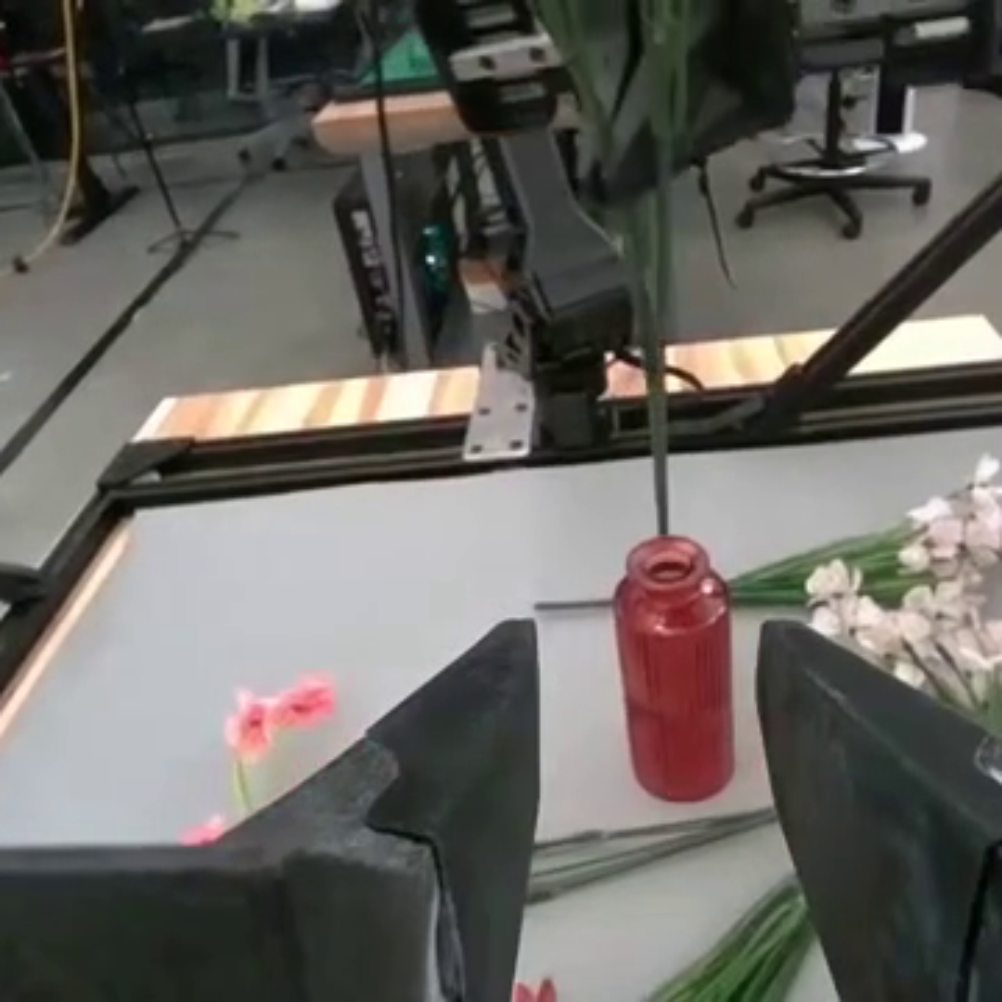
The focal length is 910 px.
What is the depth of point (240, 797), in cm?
47.2
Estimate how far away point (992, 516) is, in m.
0.51
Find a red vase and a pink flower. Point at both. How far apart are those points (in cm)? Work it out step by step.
Red vase: at (672, 599), depth ≈ 38.3 cm
Pink flower: at (307, 700), depth ≈ 47.2 cm
Offset in the image plane ≈ 19.0 cm
Depth offset = 47.2 - 38.3 = 8.9 cm
Total distance = sqrt(offset in the image plane^2 + depth offset^2) = sqrt(19.0^2 + 8.9^2) = 21.0 cm
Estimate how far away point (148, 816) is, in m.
0.47
